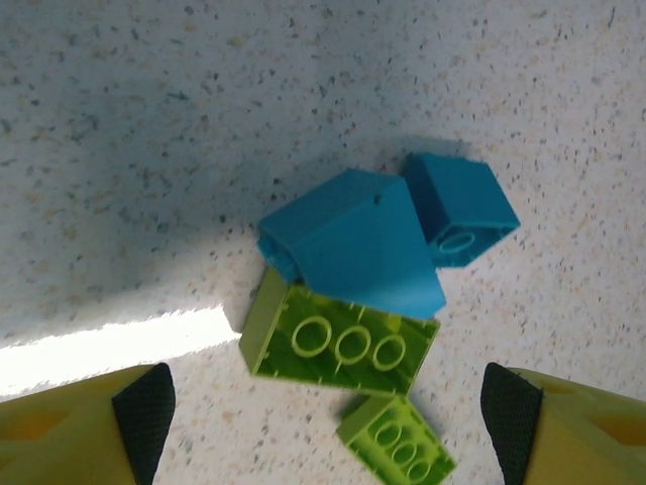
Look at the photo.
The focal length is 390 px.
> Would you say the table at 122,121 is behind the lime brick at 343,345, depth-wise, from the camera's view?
no
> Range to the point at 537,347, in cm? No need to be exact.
21cm
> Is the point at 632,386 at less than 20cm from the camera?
no
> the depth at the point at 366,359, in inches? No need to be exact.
6in
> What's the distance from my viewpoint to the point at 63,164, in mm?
103mm
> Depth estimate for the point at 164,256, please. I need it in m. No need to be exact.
0.12m
